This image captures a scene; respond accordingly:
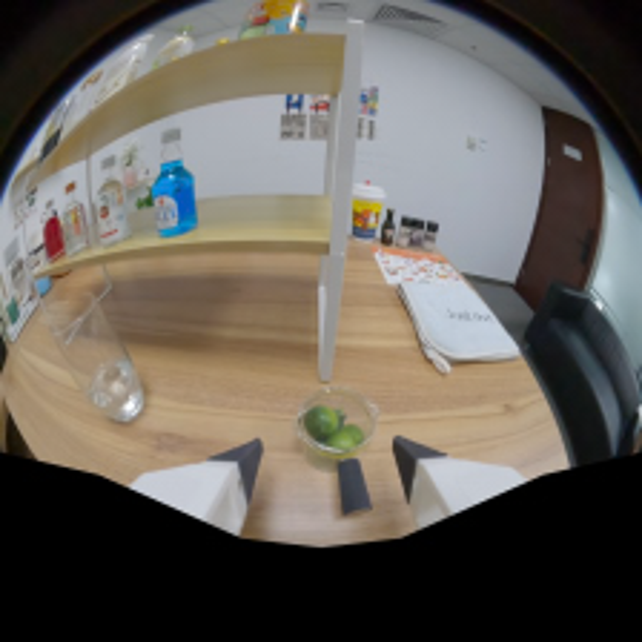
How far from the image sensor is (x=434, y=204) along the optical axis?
1.805m

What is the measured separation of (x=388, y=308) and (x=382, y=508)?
0.986 ft

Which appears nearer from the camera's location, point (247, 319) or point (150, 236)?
point (150, 236)

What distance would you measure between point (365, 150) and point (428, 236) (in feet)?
4.705

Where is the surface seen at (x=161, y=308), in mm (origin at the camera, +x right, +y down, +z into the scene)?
(-267, -25, 359)

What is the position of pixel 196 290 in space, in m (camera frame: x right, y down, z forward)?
(-0.220, -0.056, 0.401)

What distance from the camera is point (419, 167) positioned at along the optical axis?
1.608 m

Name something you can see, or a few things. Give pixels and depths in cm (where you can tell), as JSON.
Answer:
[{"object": "white cloth", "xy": [457, 319], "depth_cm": 35.0}, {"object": "yellow-and-white container", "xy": [368, 213], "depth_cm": 55.9}, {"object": "blue bottle", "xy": [173, 196], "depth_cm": 15.8}, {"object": "worktop", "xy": [230, 359], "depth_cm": 28.8}, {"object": "empty glass", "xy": [104, 365]}]

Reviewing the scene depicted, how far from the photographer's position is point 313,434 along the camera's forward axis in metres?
0.181

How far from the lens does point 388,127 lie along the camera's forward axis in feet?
4.621

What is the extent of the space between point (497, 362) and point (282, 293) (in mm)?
361

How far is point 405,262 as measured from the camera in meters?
0.549

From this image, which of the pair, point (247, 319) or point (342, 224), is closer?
point (342, 224)

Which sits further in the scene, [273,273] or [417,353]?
[273,273]

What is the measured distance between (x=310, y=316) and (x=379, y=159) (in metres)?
1.810

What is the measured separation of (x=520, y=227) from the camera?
1830 mm

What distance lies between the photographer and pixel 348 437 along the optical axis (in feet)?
0.588

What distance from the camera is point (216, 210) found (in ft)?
0.816
